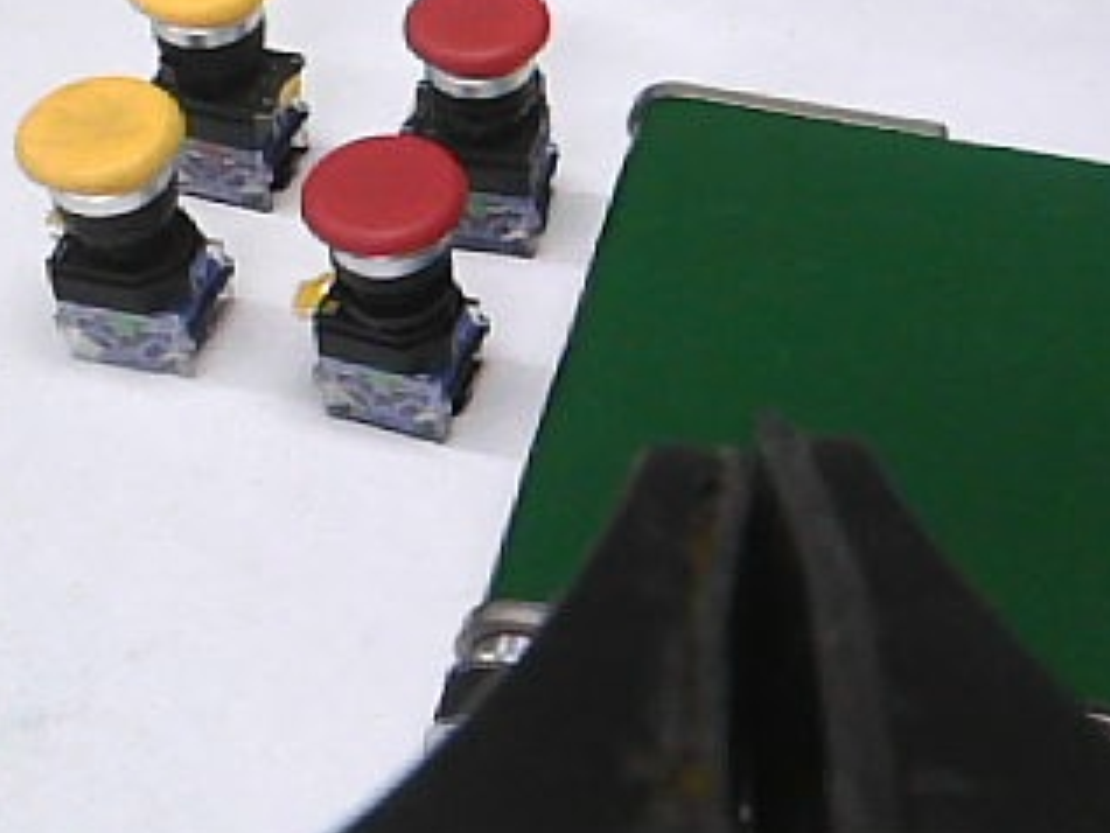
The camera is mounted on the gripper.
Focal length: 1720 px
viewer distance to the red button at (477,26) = 0.445 m
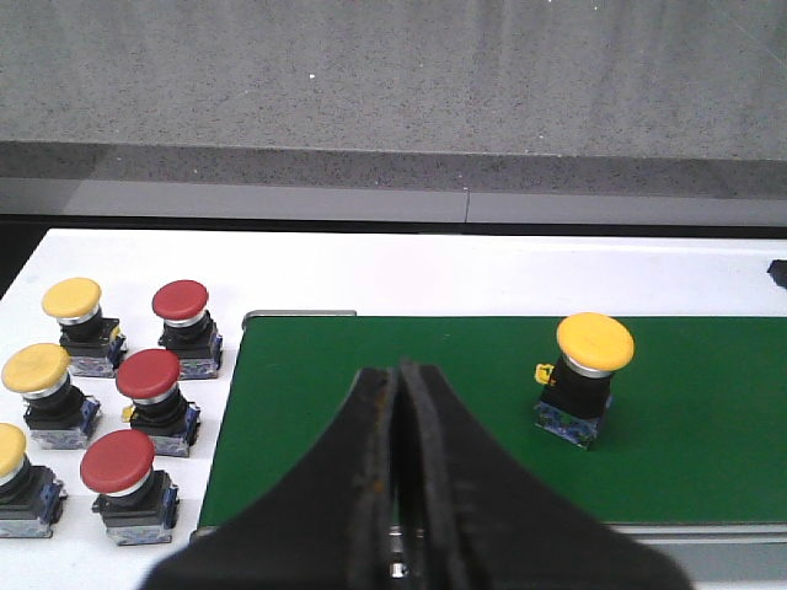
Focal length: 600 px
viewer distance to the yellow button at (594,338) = 0.320 m
